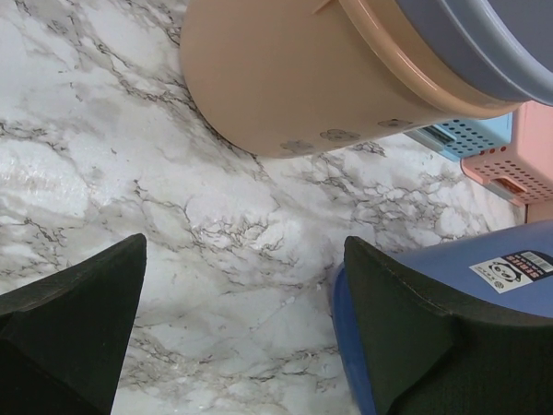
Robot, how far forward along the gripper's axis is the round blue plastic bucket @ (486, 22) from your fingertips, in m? 0.06 m
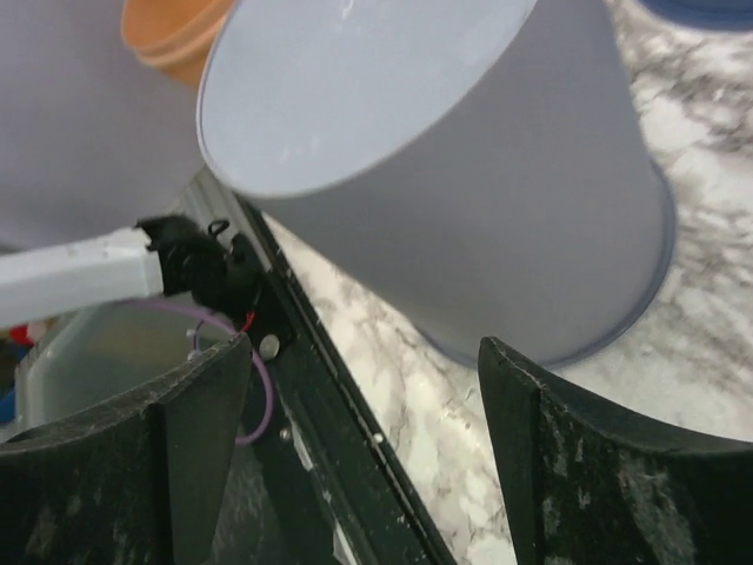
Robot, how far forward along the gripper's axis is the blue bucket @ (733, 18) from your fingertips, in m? 0.33 m
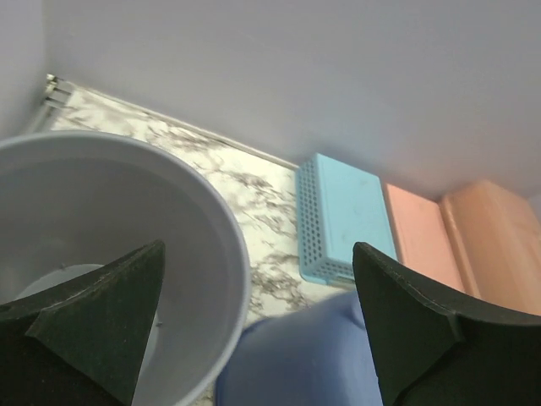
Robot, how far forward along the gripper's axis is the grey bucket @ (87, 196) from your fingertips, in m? 0.15 m
